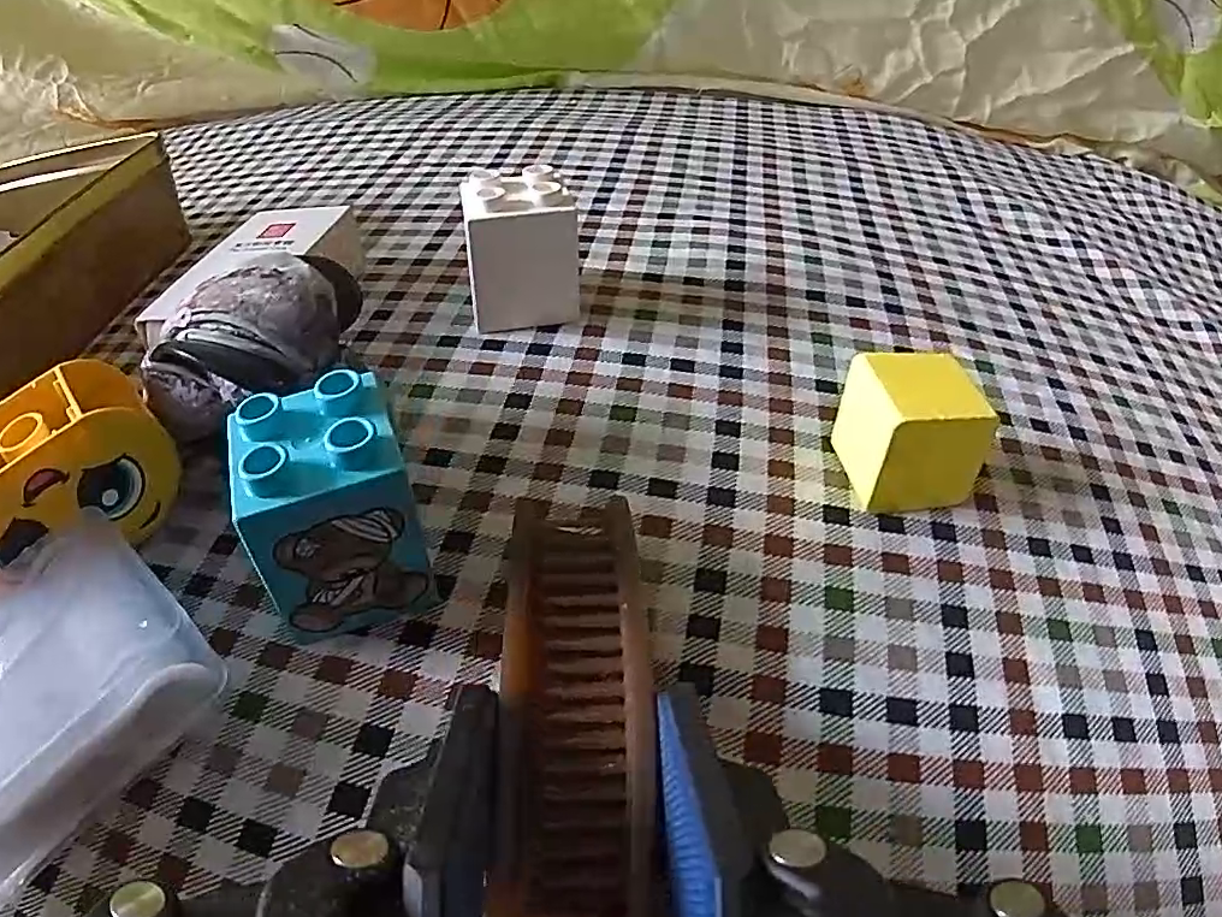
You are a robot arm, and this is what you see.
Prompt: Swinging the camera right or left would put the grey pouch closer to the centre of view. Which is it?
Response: left

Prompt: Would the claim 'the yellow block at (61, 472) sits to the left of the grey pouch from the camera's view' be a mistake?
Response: no

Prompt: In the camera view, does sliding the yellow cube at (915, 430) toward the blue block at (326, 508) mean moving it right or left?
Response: left

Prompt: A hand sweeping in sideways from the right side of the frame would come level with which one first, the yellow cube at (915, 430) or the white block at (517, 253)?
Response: the yellow cube

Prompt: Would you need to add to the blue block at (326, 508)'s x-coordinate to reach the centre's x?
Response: yes

